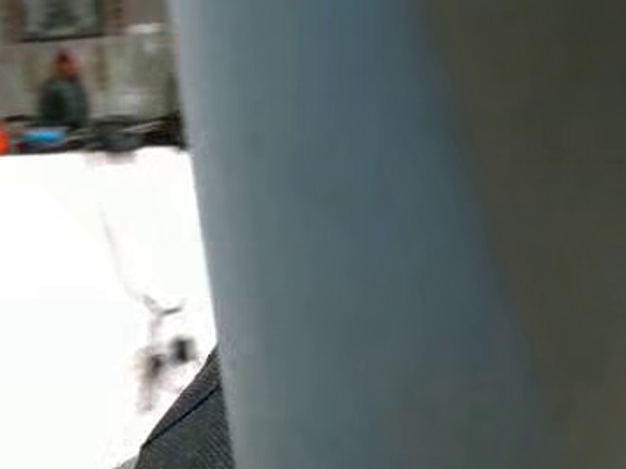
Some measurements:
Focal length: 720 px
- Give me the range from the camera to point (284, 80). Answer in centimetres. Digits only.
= 5.5
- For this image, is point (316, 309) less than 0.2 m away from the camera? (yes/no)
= Yes
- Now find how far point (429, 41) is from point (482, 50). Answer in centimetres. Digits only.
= 0.4
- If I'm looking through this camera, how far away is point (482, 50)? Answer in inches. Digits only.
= 1.9
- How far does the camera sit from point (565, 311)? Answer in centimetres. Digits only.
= 5.3
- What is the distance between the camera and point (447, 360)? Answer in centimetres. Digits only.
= 5.7
